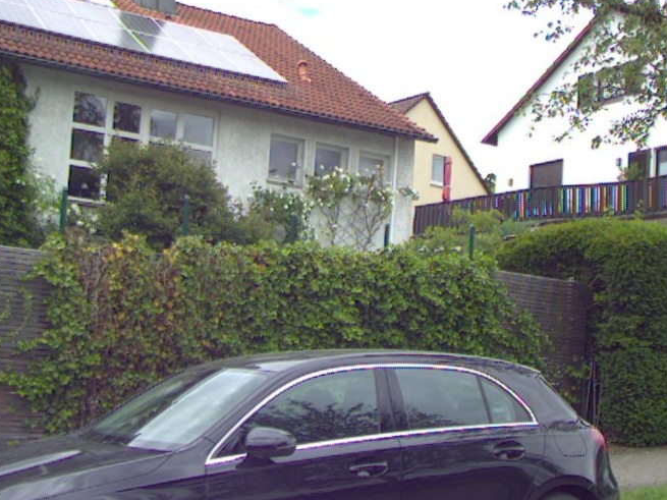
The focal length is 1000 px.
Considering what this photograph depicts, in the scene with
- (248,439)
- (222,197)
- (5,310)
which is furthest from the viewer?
(222,197)

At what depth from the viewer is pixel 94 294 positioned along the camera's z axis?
945 cm

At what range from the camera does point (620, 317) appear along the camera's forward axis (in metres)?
12.6

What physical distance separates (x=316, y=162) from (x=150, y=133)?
428 cm

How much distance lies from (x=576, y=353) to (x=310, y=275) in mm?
4294

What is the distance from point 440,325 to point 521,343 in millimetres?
1481

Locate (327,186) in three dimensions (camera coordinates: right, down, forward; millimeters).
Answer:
(-162, -1175, 19691)

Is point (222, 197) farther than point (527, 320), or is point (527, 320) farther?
point (222, 197)

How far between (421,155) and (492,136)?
8.37 m

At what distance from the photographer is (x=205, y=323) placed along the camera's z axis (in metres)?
10.0

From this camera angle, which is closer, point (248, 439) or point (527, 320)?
point (248, 439)

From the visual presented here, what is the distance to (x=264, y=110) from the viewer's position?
19243mm

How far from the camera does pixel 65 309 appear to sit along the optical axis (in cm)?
907

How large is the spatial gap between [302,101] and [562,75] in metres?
8.73

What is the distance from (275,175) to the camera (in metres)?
19.3

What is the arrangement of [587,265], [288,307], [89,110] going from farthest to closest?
[89,110]
[587,265]
[288,307]

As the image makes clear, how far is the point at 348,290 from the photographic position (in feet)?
35.9

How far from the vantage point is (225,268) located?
398 inches

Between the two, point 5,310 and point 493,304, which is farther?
point 493,304

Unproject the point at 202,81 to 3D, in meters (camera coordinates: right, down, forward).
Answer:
(-2.41, -2.92, 18.13)

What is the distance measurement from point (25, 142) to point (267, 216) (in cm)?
445

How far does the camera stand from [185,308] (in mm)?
9870

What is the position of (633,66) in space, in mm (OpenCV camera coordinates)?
(2597, -1527, 9137)
